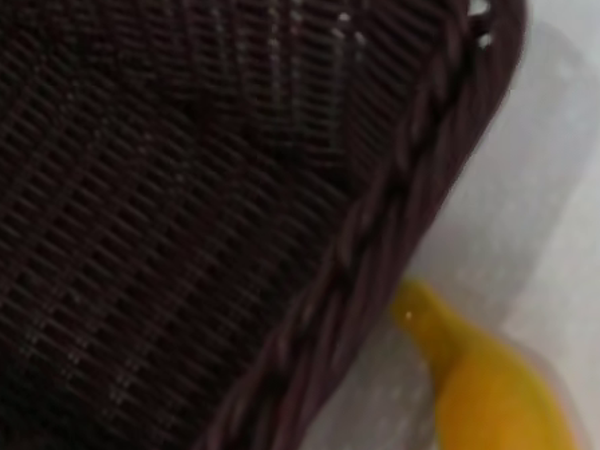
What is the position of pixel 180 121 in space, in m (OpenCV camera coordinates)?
(-0.043, -0.037, 0.290)

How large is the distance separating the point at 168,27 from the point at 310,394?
0.529 feet

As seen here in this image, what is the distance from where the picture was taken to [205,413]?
0.247 meters

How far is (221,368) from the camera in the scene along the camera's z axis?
0.251 metres

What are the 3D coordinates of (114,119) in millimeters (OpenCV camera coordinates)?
(-68, -39, 295)

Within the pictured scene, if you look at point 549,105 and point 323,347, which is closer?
point 323,347

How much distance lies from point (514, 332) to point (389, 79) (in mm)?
95

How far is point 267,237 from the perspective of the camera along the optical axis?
26.3cm

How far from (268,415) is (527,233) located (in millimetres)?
151

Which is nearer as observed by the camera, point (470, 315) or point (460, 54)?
point (460, 54)

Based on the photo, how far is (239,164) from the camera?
27.7 centimetres

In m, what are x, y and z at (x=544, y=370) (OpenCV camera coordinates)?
(0.074, 0.044, 0.251)

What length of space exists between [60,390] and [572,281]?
0.548 ft

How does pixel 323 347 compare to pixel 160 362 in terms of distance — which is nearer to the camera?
pixel 323 347

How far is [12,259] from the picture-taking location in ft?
0.928

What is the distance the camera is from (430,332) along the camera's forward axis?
0.259m

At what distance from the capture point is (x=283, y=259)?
25.9 cm

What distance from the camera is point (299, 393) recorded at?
14.3cm

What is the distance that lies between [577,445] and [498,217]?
0.247ft

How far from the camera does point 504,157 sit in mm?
281

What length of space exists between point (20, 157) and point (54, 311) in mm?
64
